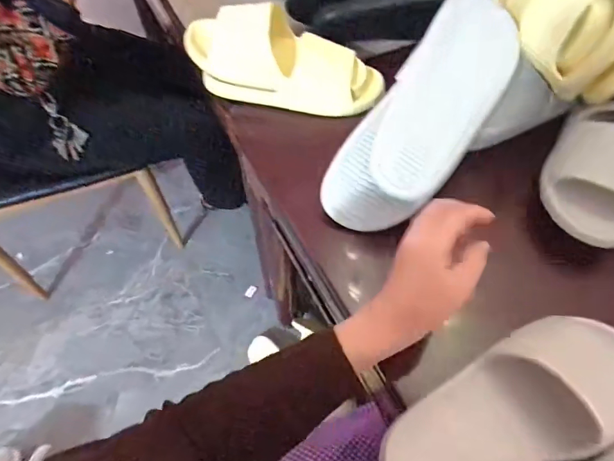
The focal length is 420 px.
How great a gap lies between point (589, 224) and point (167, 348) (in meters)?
1.102

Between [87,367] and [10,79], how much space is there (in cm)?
81.8

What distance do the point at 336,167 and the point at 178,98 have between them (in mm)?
949

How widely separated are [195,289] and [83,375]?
389 mm

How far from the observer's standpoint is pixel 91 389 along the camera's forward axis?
1.212 meters

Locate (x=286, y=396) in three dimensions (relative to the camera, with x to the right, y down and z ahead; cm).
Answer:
(-1.7, 13.8, 35.5)

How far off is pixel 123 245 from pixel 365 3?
1087 millimetres

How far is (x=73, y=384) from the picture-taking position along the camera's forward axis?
120.3 centimetres

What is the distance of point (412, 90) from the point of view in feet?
1.498

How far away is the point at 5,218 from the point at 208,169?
618 millimetres

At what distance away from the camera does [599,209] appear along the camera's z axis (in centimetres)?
43.8

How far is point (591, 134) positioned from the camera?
1.457 ft

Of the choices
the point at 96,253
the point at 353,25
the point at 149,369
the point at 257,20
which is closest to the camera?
the point at 257,20

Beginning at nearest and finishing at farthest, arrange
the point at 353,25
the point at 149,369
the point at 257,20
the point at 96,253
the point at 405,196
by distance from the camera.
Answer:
the point at 405,196 < the point at 257,20 < the point at 353,25 < the point at 149,369 < the point at 96,253

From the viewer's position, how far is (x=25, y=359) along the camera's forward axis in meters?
1.218

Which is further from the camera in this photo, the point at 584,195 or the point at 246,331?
the point at 246,331

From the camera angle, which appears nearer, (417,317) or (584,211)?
(417,317)

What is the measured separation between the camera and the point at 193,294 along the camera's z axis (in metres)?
1.275

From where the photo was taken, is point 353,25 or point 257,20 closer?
point 257,20

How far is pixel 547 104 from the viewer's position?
54.9cm

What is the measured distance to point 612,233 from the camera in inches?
17.04

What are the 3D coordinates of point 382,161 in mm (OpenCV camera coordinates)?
(80, -72, 435)

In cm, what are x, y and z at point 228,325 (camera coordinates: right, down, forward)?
(-22.5, 27.5, 124.7)
